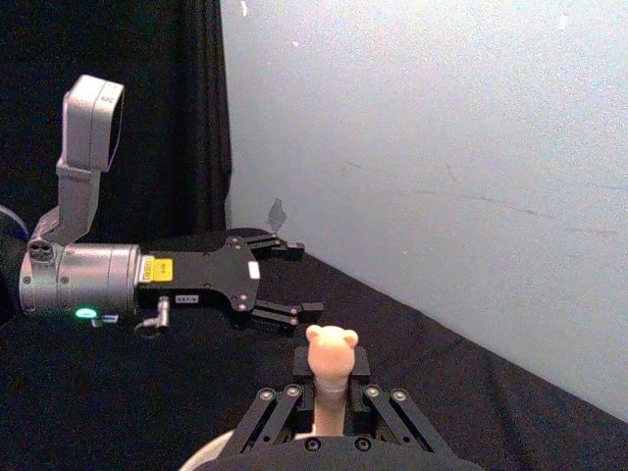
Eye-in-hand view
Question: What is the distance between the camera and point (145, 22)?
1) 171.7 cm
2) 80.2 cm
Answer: 2

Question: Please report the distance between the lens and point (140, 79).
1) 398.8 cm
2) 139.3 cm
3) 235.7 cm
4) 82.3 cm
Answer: 4

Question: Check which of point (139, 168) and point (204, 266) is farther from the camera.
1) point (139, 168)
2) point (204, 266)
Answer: 1

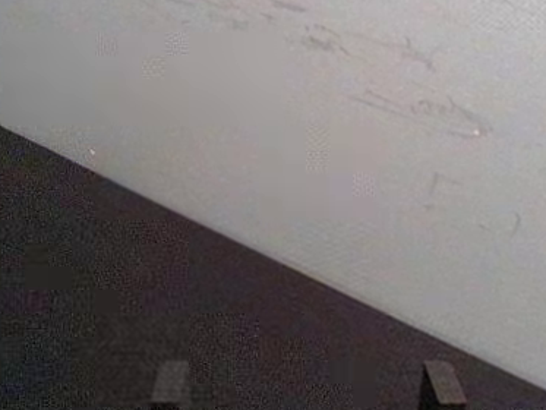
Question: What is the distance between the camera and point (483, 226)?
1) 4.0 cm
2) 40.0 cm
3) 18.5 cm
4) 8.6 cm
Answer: 2

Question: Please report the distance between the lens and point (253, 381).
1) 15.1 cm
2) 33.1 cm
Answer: 2

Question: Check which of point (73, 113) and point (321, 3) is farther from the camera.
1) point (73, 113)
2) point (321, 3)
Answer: 1

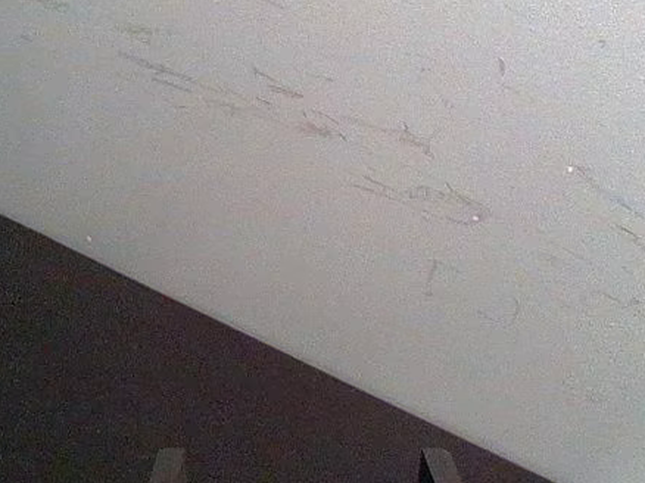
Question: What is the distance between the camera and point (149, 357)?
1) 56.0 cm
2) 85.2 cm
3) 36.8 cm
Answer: 3

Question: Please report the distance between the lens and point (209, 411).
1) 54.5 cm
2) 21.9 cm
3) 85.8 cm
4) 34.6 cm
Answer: 4

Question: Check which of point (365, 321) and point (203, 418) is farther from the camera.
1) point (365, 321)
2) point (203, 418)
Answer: 1

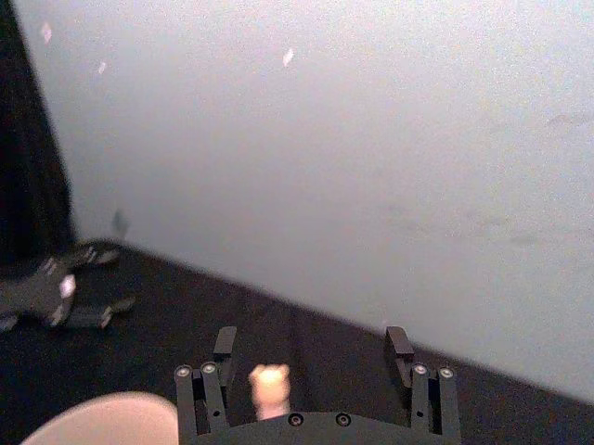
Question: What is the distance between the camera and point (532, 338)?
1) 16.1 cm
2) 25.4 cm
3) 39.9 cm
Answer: 3

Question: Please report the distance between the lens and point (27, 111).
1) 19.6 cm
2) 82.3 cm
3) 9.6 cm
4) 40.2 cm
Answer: 2

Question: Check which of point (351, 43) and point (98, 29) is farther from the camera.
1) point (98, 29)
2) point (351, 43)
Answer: 1

